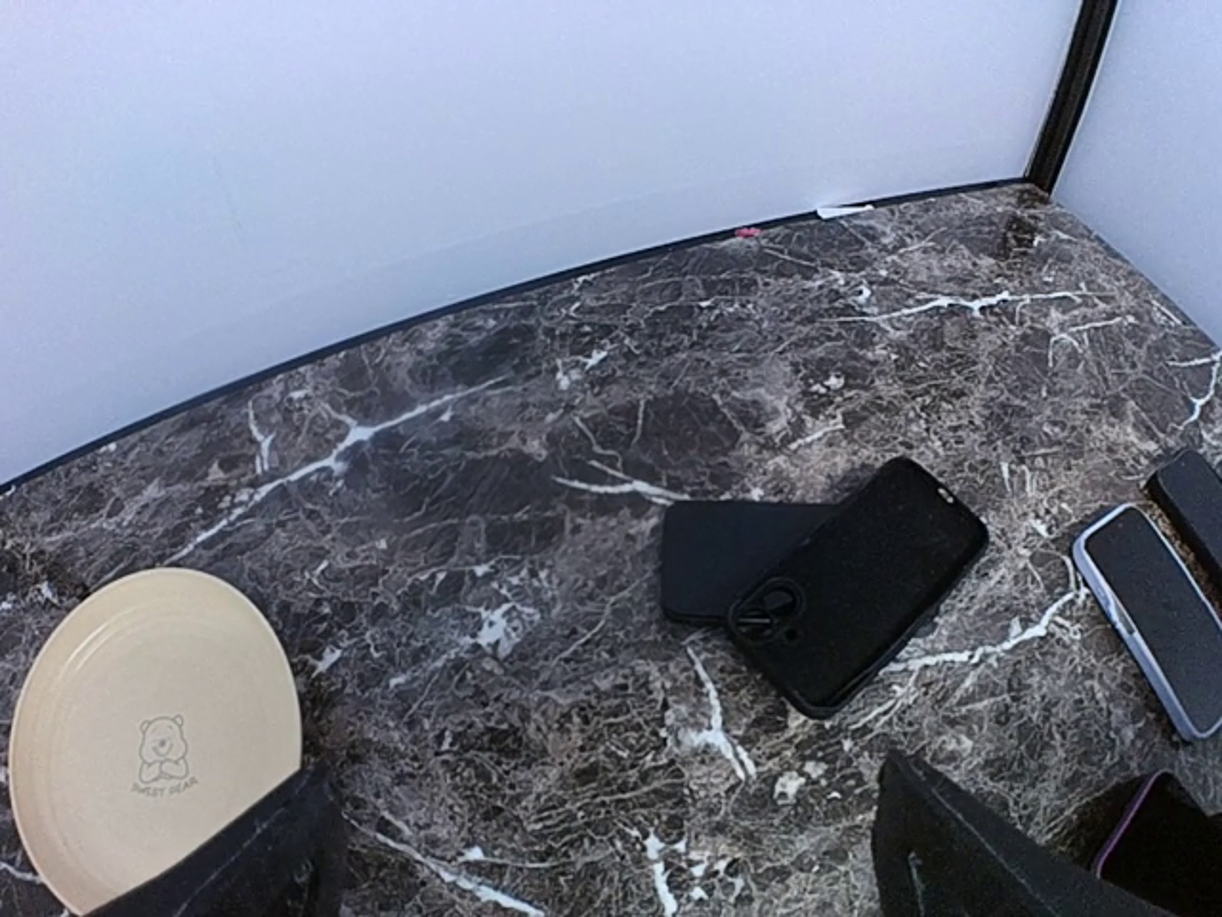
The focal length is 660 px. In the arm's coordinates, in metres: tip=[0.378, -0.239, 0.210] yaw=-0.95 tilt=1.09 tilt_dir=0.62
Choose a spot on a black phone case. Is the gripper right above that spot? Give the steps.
Black phone case: at (718, 543)
Spot straight below the gripper: (612, 870)
Gap right in the image ≈ 0.058 m
Gap up in the image ≈ 0.160 m
Image right, in the arm's axes = (cos(yaw), sin(yaw)) = (cos(-0.95), sin(-0.95)) = (0.582, -0.813)
Image up, in the arm's axes = (-sin(yaw), cos(yaw)) = (0.813, 0.582)
Move = gap right × image right + gap up × image up = 0.058 × (0.582, -0.813) + 0.160 × (0.813, 0.582) = (0.164, 0.046) m
New position = tip + move = (0.378, -0.239) + (0.164, 0.046) = (0.542, -0.193) m
Distance to move = √(0.164² + 0.046²) = 0.170 m
Lined up (within 0.02 m)? 0.170 ≥ 0.02, so no
